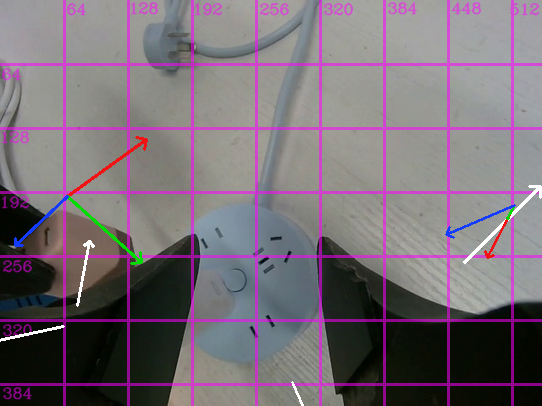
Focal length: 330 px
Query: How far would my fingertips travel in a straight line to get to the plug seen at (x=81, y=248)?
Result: Looks like 8.5 cm.
